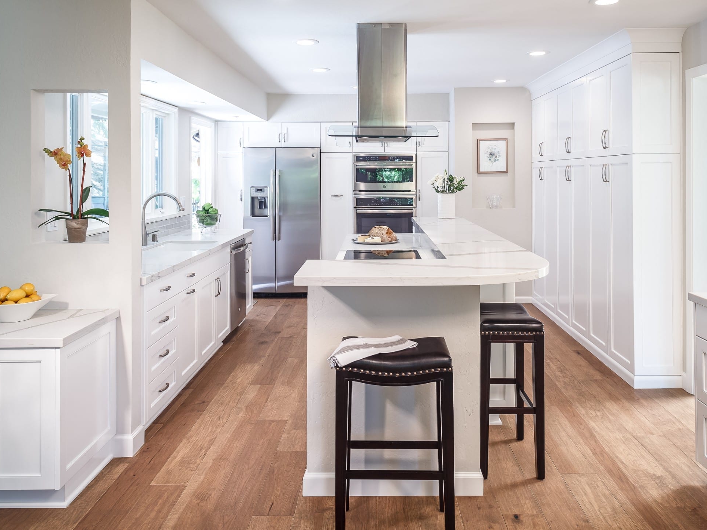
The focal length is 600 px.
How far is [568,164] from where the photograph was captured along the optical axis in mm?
5163

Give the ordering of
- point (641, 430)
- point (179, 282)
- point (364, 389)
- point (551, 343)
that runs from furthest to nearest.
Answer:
point (551, 343) → point (179, 282) → point (641, 430) → point (364, 389)

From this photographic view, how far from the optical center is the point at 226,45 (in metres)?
4.39

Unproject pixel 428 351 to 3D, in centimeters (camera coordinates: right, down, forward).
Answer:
(27, 31, 218)

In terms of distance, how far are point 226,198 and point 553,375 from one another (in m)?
4.54

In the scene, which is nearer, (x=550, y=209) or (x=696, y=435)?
(x=696, y=435)

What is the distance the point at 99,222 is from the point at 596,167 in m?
3.60

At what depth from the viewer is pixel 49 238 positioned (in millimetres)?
3595

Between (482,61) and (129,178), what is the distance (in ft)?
10.6

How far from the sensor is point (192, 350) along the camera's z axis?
13.6ft

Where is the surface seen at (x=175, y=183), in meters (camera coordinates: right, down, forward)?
(-1.71, -0.78, 5.94)

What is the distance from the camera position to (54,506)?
2.55 m

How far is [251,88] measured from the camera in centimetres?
622

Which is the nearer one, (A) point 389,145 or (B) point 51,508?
(B) point 51,508

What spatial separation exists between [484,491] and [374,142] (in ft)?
15.4

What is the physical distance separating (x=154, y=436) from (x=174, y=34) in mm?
2355

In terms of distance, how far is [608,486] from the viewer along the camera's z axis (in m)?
2.59

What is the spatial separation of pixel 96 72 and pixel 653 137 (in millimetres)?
3298

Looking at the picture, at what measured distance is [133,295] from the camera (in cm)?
308

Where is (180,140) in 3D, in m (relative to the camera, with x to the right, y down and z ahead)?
(-1.67, -1.20, 5.94)

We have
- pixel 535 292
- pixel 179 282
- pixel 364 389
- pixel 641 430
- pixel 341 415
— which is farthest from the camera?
pixel 535 292

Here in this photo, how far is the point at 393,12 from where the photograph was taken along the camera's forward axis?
3.53 meters
